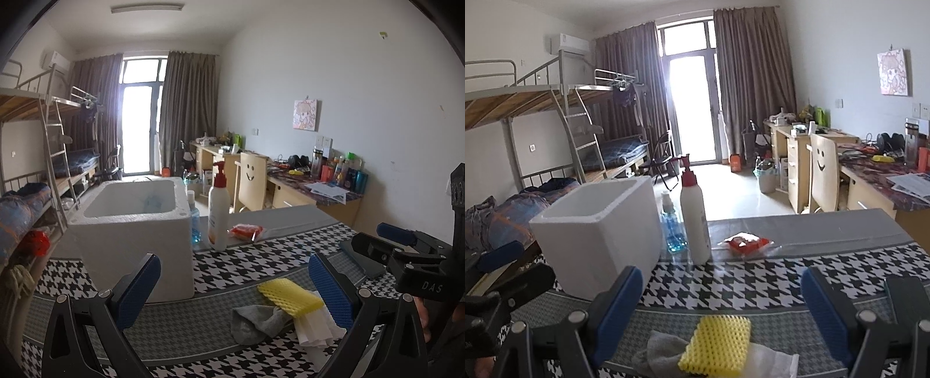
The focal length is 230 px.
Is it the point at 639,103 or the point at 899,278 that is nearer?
the point at 899,278

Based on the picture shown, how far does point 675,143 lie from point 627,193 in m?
3.489

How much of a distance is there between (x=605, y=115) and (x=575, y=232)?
3.861 m

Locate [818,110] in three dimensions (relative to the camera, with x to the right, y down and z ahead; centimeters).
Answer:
(122.7, -84.1, 205.7)

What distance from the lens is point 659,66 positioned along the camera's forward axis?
10.587 ft

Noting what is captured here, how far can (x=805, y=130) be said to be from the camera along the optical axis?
1611 millimetres

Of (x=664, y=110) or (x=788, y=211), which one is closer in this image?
(x=788, y=211)

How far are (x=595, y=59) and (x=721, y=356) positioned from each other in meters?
4.329

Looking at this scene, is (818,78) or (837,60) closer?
(837,60)

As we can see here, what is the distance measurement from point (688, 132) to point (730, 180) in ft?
4.113

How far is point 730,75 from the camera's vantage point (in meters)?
3.155

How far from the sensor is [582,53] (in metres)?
2.863

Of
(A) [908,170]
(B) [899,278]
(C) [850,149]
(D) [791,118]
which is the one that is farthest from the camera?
(D) [791,118]

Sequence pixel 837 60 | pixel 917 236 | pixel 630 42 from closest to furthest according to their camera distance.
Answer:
1. pixel 917 236
2. pixel 837 60
3. pixel 630 42

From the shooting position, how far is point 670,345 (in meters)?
0.217

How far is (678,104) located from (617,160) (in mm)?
1414

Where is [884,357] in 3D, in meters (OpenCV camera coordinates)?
(0.055, 0.050, 0.038)

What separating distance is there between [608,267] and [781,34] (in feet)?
12.428

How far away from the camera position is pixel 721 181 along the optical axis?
116.75 inches

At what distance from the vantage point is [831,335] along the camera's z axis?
62 mm

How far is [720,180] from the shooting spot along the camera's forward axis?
300.5cm

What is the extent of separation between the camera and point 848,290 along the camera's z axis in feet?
0.845

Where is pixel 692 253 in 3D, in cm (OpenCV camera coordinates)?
(-1.0, 10.8, 38.0)
